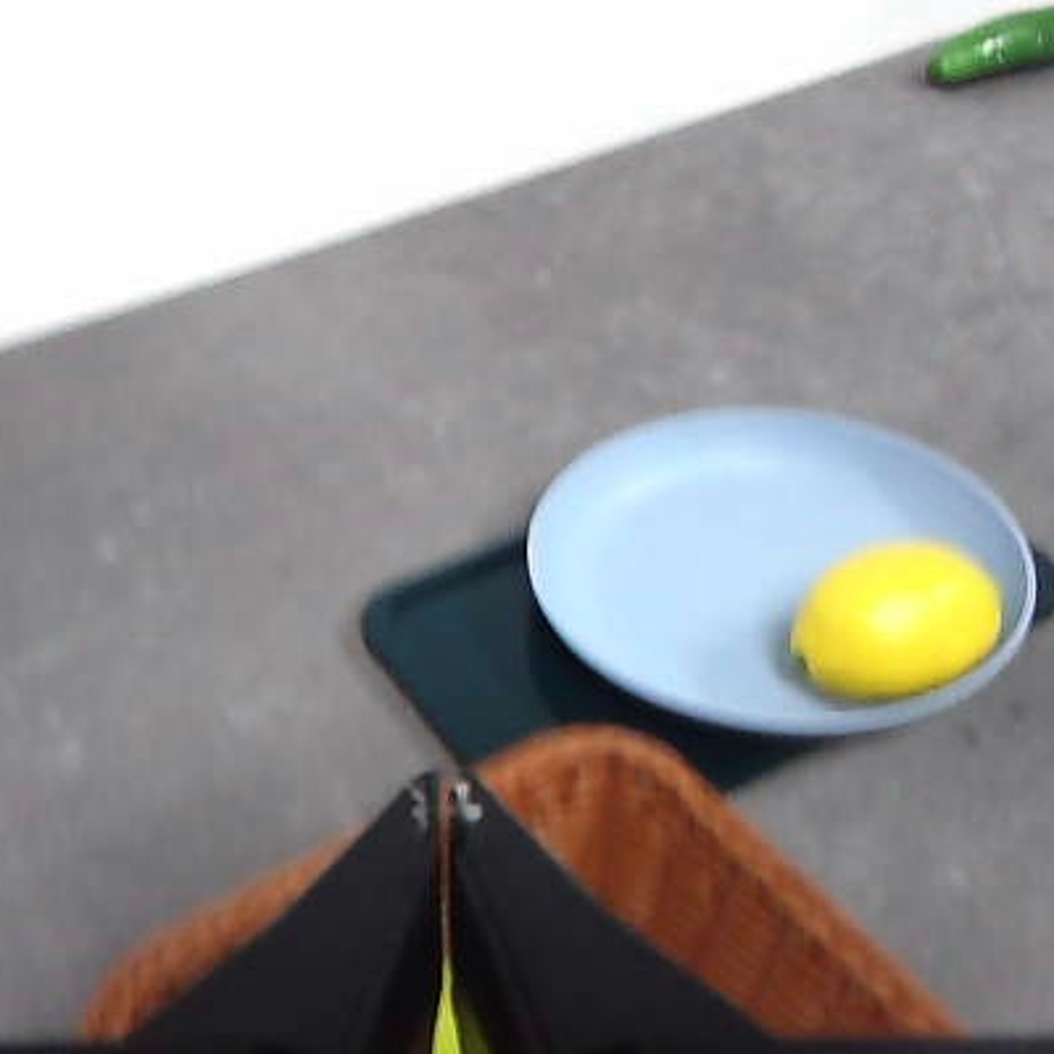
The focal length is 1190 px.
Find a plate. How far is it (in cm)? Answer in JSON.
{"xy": [683, 536], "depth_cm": 55.3}
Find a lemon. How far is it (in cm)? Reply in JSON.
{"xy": [907, 615], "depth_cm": 43.6}
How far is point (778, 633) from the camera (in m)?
0.503
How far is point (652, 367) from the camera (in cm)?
67.1
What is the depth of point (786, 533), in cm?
55.1
